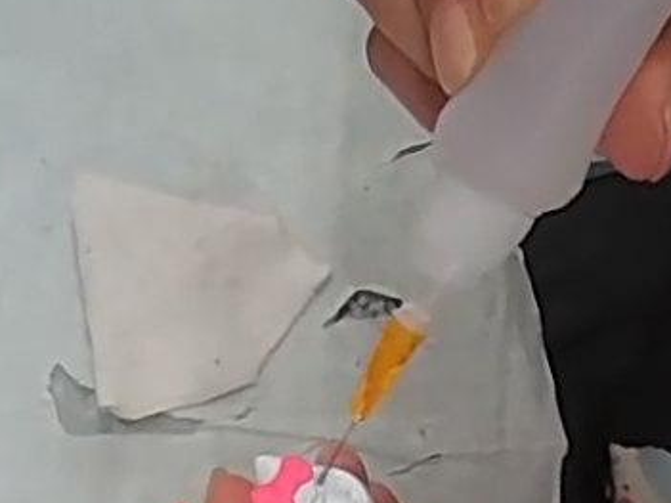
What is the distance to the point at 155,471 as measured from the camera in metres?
0.284

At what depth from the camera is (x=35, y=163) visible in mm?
328

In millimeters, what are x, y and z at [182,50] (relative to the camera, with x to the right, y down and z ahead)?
(-48, -63, 353)

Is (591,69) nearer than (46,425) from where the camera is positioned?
Yes

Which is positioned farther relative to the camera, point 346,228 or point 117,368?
point 346,228

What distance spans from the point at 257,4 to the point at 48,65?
69 mm

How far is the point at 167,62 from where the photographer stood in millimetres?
350

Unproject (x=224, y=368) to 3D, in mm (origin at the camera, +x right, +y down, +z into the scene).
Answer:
(-29, 31, 296)

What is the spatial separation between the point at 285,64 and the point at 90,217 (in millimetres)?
83

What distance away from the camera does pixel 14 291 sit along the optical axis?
0.308 m

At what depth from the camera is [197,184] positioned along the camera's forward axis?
324 millimetres

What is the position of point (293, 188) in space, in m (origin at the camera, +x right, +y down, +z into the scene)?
(-0.012, -0.018, 0.326)

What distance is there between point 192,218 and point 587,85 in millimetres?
175

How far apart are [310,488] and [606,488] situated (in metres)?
0.199

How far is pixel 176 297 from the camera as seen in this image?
299 mm

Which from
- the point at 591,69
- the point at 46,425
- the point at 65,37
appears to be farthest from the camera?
the point at 65,37

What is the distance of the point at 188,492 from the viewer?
28.2cm

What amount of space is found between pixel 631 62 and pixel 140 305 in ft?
0.579

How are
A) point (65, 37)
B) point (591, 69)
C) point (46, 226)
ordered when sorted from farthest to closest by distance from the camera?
point (65, 37), point (46, 226), point (591, 69)

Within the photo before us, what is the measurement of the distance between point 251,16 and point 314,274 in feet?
0.318

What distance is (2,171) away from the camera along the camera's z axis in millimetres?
327

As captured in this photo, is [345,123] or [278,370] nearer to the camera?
[278,370]

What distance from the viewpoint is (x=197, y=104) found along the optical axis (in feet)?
1.122
